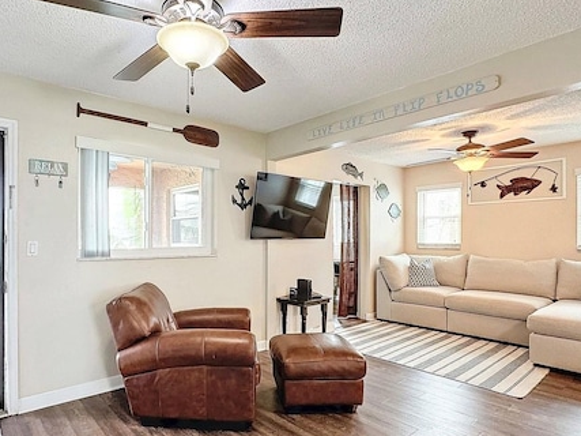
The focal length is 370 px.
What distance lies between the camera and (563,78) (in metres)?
2.58

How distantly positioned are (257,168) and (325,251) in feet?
5.27

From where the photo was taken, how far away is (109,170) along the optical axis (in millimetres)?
3219

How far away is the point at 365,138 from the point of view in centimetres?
364

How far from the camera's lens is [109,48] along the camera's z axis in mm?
2383

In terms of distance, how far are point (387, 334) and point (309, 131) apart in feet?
9.95

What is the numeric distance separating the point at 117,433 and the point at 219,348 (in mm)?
937

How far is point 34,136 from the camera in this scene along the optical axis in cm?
277

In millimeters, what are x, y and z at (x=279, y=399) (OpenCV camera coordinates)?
(-104, 1516, 3041)

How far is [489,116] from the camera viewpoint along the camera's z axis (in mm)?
4165

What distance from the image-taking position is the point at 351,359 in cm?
288

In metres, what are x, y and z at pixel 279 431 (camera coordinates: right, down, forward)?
(-0.09, 1.50, 2.55)

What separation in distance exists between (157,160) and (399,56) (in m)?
2.22

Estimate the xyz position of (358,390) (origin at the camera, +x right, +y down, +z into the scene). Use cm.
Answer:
(50, 132, 287)

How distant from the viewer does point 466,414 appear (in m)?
2.99

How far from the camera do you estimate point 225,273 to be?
406 cm

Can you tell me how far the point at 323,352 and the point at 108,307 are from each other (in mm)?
1678

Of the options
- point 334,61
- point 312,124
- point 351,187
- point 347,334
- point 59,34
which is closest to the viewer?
point 59,34

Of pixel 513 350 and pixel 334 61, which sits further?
pixel 513 350

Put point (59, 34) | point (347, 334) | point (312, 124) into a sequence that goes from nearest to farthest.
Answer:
point (59, 34) → point (312, 124) → point (347, 334)

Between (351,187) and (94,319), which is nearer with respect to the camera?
(94,319)

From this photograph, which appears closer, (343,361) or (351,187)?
(343,361)

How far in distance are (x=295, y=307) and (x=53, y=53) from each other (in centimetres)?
375
